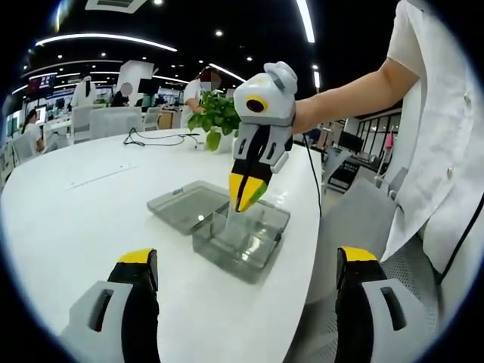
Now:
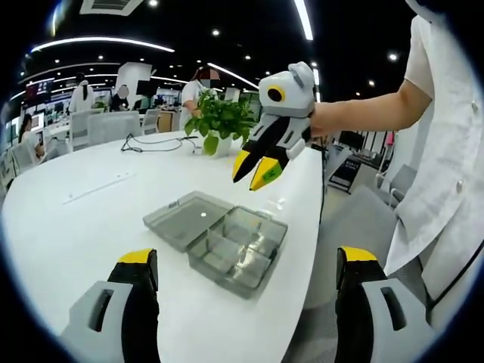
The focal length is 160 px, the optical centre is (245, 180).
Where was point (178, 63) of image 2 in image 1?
[180, 63]
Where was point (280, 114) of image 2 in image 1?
moved
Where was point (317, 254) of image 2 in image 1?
[318, 244]
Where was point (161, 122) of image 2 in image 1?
[161, 120]
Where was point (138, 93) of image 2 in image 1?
[139, 91]
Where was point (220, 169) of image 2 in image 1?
[222, 164]
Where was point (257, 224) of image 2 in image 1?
[260, 211]
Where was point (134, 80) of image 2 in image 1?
[136, 78]
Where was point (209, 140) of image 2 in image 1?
[212, 136]
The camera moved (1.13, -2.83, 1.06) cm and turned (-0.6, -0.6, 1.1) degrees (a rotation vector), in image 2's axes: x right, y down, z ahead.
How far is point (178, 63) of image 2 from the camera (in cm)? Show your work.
Same point in image 1: (180, 63)
Lens distortion: too large to triangulate
Depth ≈ 393.9 cm
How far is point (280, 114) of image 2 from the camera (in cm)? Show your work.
Same point in image 1: it moved, so can't triangulate
Depth ≈ 23.4 cm
